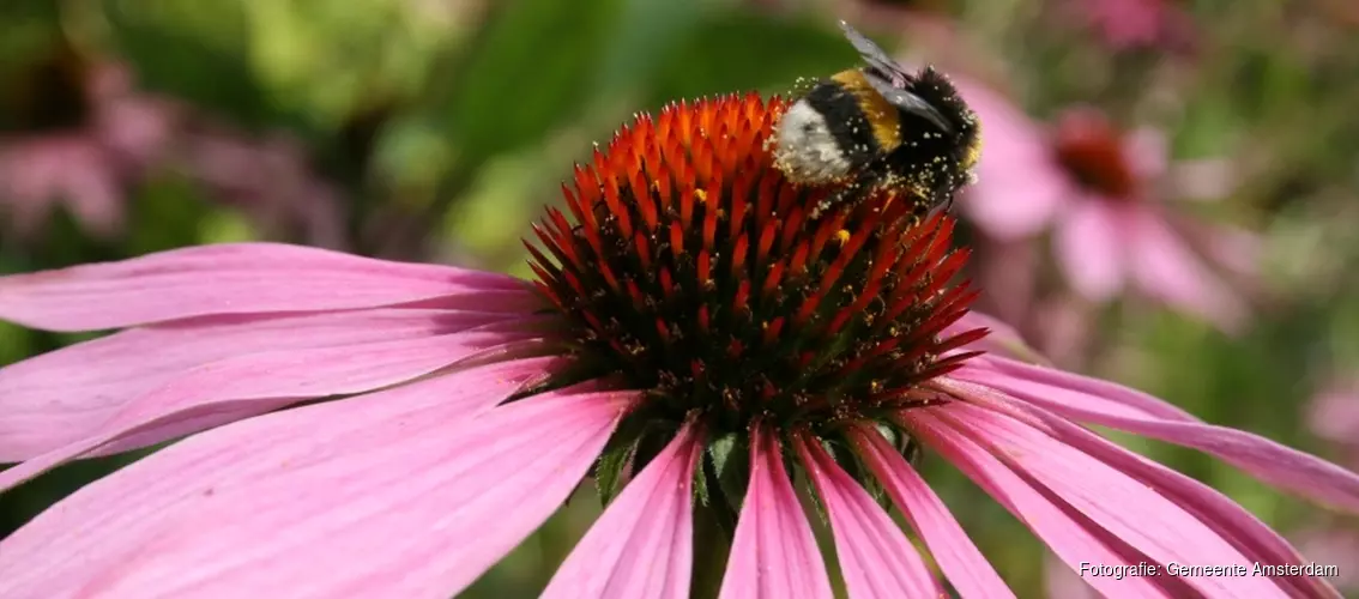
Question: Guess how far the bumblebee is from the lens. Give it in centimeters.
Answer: 15.9

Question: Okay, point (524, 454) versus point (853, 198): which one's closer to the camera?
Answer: point (524, 454)

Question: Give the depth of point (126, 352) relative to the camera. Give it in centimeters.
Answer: 15.9

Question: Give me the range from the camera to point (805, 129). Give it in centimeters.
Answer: 16.1

